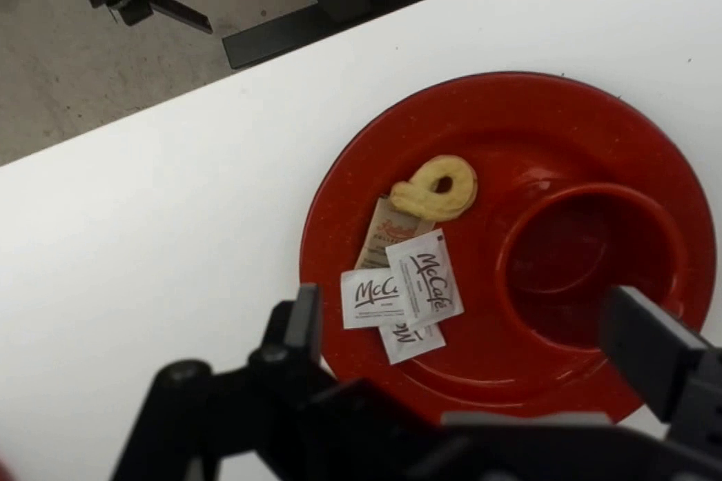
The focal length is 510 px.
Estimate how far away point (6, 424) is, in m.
0.440
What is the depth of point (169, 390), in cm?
10.4
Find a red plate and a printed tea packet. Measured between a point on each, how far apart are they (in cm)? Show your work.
Red plate: at (587, 219), depth: about 31.6 cm
Printed tea packet: at (419, 259), depth: about 34.3 cm
Offset across the image: about 10.5 cm
Depth offset = 34.3 - 31.6 = 2.7 cm
Straight-line distance = sqrt(offset across the image^2 + depth offset^2) = sqrt(10.5^2 + 2.7^2) = 10.8 cm
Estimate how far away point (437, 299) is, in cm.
34.8
